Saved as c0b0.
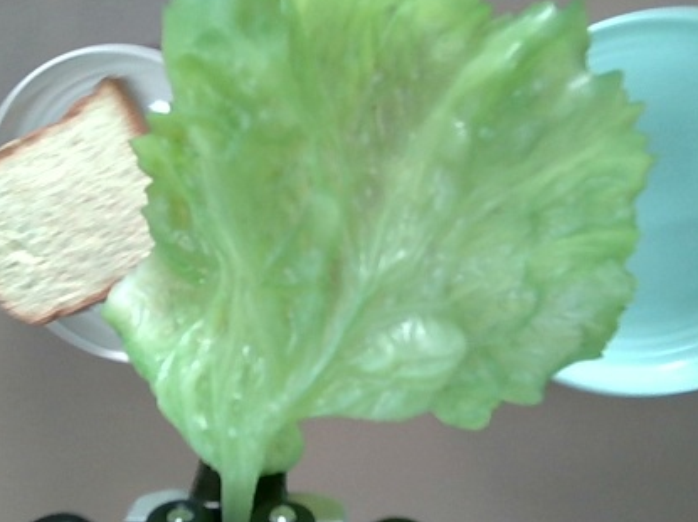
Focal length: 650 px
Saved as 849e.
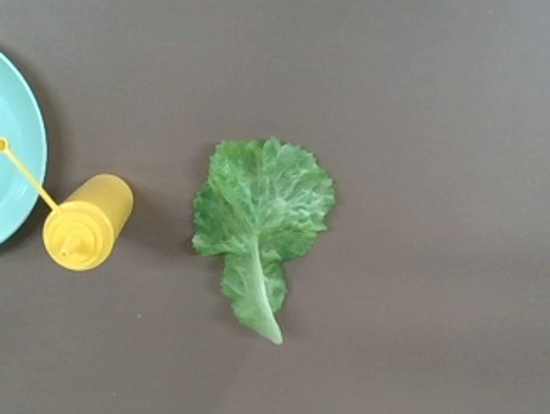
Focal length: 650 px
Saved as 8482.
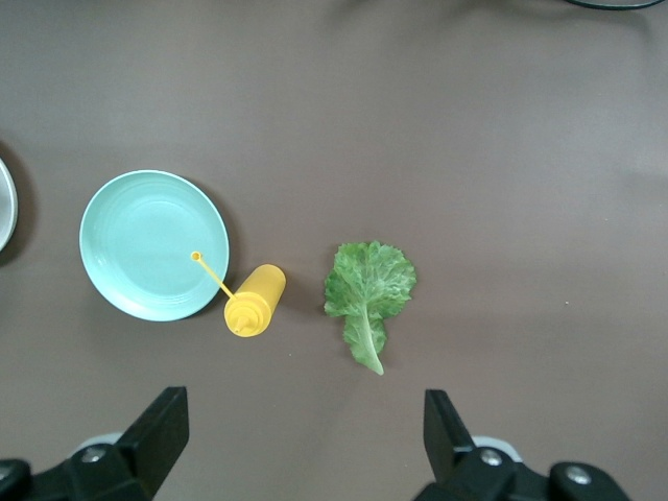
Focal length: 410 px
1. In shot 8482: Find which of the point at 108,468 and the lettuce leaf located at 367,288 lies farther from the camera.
the lettuce leaf located at 367,288
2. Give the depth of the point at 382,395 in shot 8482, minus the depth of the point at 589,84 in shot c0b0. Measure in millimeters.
442 millimetres
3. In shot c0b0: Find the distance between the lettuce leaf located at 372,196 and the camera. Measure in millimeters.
about 121 millimetres
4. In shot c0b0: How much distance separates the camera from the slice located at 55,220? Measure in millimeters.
about 366 millimetres
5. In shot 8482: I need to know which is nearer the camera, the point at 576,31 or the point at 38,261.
the point at 576,31
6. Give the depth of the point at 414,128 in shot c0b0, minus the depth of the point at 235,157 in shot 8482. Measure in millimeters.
-400 millimetres
